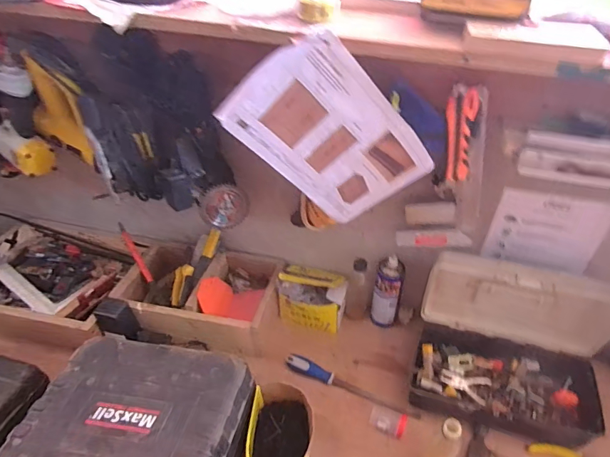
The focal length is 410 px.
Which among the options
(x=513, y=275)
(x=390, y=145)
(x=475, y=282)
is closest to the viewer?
(x=390, y=145)

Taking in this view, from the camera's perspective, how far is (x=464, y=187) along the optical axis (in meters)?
0.735

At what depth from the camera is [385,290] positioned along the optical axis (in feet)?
2.960

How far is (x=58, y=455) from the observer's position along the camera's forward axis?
0.605 meters

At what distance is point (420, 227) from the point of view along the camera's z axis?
804 mm

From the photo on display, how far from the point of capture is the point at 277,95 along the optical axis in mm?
635

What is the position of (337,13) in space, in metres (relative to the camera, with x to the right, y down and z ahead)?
(0.054, -0.319, 0.652)

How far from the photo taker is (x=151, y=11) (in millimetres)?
667

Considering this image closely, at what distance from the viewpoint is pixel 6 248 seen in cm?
117.9

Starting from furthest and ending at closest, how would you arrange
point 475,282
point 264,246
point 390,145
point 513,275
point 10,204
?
point 10,204
point 264,246
point 475,282
point 513,275
point 390,145

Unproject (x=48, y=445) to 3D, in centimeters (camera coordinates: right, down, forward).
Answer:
(-38.2, 33.1, 61.9)

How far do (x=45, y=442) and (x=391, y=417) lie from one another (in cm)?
59.1

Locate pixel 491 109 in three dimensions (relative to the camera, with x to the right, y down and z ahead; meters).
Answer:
(0.320, -0.198, 0.689)

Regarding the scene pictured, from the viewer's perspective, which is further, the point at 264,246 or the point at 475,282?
the point at 264,246

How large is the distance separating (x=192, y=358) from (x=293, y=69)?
0.509 m

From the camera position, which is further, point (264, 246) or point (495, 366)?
point (264, 246)

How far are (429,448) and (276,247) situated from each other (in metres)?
0.590

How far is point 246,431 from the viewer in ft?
2.312

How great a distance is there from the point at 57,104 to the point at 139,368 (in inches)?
21.84

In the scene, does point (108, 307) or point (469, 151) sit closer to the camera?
point (469, 151)

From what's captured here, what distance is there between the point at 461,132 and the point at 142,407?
0.678m

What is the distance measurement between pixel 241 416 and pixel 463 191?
0.572 meters

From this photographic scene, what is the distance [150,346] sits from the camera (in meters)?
0.760
